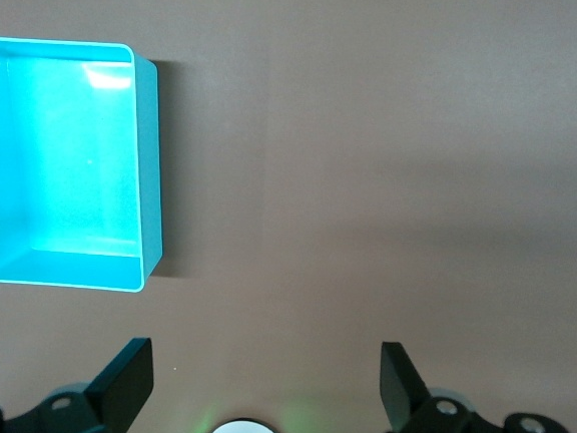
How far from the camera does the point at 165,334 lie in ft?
2.199

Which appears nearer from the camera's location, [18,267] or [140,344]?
[140,344]

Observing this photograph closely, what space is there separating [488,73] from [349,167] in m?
0.235

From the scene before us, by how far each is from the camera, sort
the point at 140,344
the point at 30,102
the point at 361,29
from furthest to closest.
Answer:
the point at 30,102, the point at 361,29, the point at 140,344

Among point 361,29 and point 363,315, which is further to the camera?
point 363,315

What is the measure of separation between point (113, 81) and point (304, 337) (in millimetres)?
501

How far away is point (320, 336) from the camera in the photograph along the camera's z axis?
0.659 m

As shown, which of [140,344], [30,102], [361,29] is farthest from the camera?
[30,102]

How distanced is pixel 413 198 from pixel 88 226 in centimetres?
51.6

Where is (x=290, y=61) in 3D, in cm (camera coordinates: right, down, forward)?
(0.2, -22.0, 55.0)

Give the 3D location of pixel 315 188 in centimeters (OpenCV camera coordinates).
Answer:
(4.1, -4.2, 59.5)

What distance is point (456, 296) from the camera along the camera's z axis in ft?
2.069

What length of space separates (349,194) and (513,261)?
0.286 m

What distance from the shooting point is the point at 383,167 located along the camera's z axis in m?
0.583

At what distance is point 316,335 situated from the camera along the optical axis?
0.659 metres

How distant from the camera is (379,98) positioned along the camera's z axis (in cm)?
55.8

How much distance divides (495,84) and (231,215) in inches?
16.97

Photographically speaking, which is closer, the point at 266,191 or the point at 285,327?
the point at 266,191

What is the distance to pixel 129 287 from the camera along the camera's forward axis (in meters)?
0.546

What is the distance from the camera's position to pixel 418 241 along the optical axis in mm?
609

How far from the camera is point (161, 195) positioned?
1.992 feet

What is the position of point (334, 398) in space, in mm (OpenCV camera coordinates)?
(82, 325, 690)

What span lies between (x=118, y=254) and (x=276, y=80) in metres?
0.375
